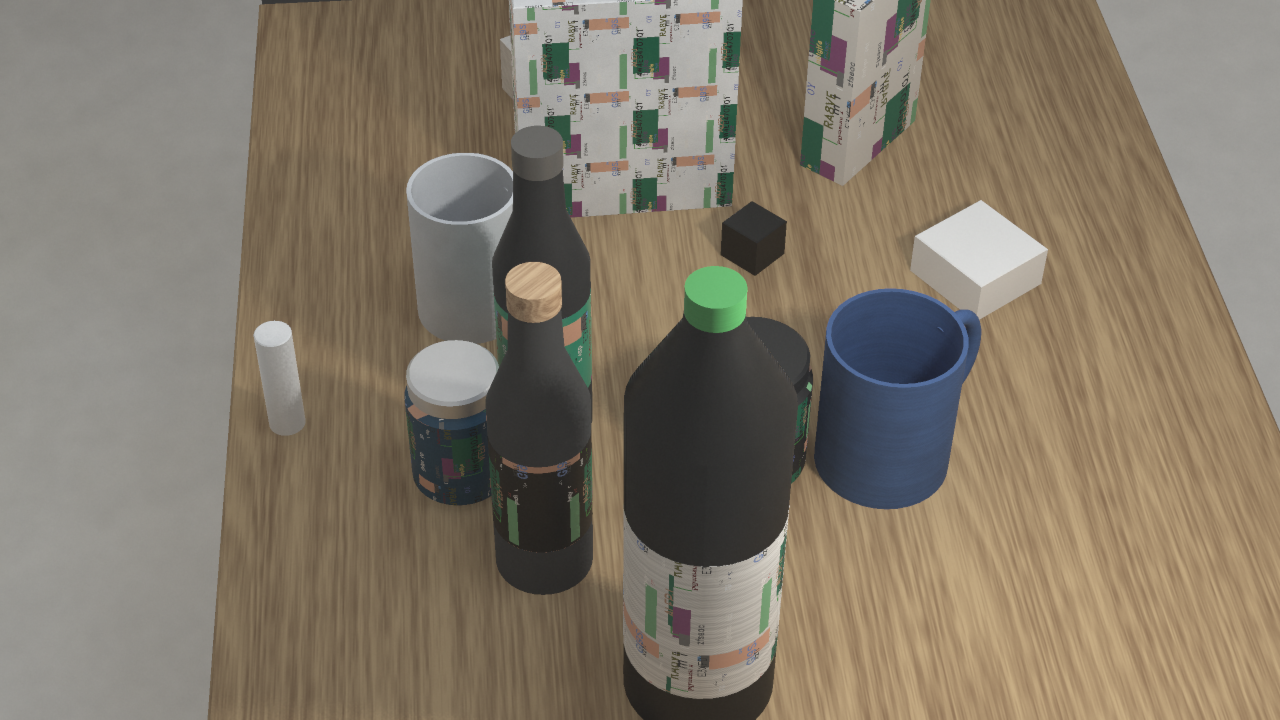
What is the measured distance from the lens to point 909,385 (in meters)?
1.21

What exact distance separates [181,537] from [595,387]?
103.3 cm

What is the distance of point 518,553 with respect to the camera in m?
1.22

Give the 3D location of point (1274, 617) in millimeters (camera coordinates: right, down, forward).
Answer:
(382, 155, 1229)

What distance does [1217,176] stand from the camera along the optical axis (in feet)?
8.90

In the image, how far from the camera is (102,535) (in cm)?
226.1

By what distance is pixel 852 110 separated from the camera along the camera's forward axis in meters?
1.46

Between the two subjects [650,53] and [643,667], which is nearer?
[643,667]

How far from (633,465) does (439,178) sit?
0.40 metres

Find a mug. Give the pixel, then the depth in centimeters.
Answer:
[458, 246], 132.7 centimeters

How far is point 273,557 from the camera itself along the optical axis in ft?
4.12

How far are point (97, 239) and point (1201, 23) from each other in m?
1.58

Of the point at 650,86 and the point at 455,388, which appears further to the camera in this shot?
the point at 650,86

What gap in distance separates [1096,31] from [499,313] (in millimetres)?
648

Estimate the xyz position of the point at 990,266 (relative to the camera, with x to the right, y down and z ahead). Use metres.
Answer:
(0.240, -0.064, 1.399)

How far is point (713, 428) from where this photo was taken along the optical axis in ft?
3.26

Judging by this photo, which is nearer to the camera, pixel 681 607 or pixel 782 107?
pixel 681 607

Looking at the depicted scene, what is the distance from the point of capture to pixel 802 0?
5.506 feet

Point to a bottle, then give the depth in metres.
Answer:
[539, 443], 1.142 metres
